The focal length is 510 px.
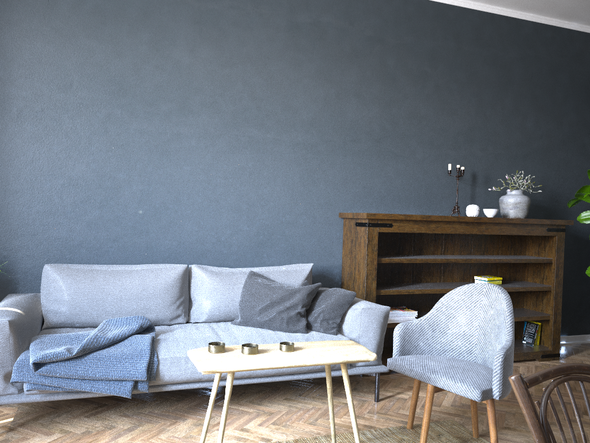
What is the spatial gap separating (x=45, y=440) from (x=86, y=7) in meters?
2.62

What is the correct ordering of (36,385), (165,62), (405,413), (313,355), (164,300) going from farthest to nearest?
(165,62) → (164,300) → (405,413) → (36,385) → (313,355)

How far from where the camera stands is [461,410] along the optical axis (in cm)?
305

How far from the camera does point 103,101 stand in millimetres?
3393

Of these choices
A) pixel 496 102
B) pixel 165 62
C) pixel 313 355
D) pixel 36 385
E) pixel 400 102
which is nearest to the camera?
pixel 313 355

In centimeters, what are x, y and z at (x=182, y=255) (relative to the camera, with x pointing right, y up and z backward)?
(-79, -18, -360)

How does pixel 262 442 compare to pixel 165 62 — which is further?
pixel 165 62

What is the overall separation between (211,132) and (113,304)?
137 centimetres

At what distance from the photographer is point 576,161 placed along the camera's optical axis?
4819 mm

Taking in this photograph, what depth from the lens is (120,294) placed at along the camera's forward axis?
3094mm

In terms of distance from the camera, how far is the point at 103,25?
3.38m

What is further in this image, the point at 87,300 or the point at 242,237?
the point at 242,237

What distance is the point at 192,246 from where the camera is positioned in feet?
11.9

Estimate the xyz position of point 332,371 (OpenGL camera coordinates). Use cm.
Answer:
(22, -84, -302)

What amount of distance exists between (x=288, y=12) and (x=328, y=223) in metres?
1.61

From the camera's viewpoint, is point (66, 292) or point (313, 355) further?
point (66, 292)

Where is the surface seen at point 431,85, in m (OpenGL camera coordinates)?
(1.13, 1.20, -4.25)

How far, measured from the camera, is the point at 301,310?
3.14 meters

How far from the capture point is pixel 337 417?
2.89 m

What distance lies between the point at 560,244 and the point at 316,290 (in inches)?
90.2

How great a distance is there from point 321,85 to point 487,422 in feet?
8.46

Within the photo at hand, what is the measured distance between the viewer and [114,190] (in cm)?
344

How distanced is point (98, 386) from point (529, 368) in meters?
3.20
